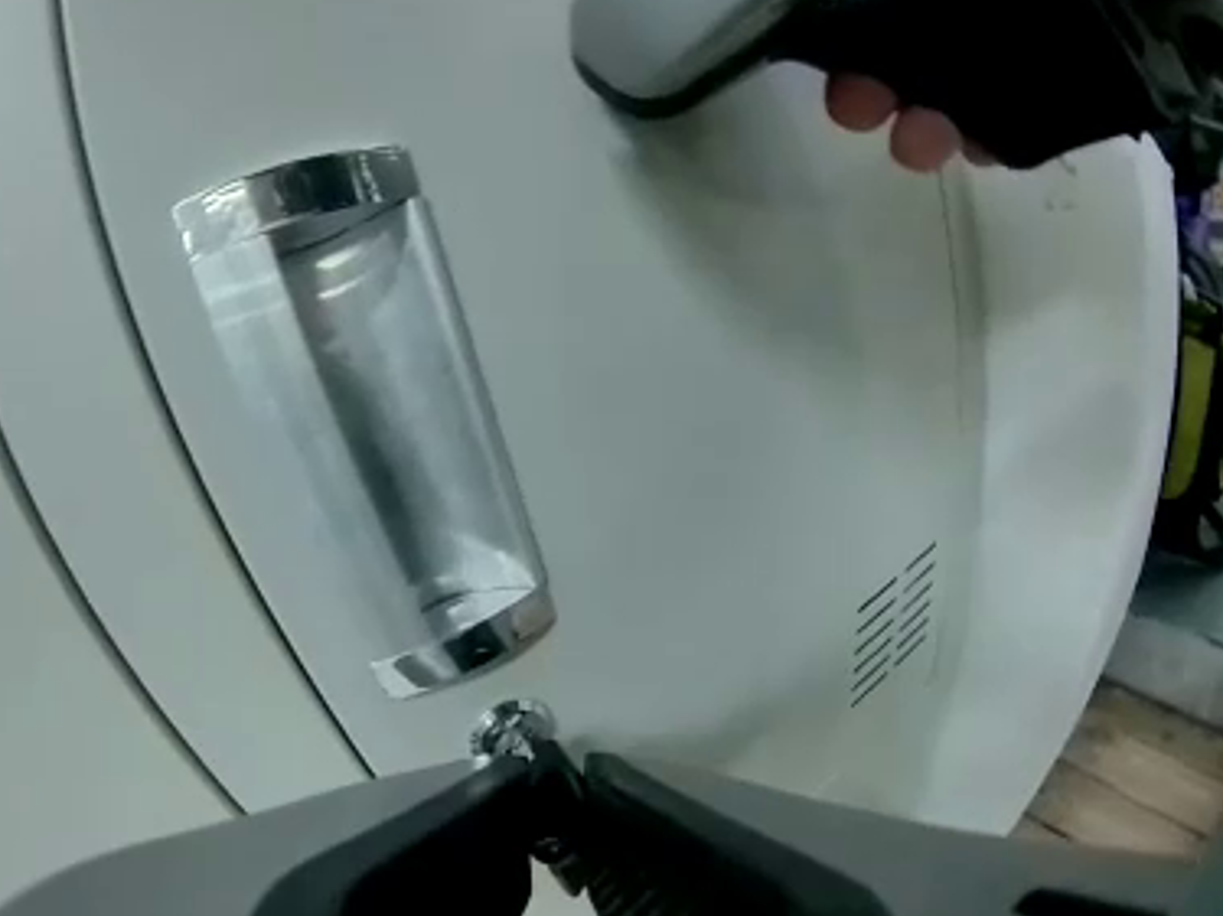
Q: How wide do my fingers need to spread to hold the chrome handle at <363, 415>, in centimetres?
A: 4.1 centimetres.
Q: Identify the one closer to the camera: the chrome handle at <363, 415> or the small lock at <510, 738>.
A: The chrome handle.
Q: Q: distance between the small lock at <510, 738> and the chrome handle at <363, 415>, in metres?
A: 0.092 metres.
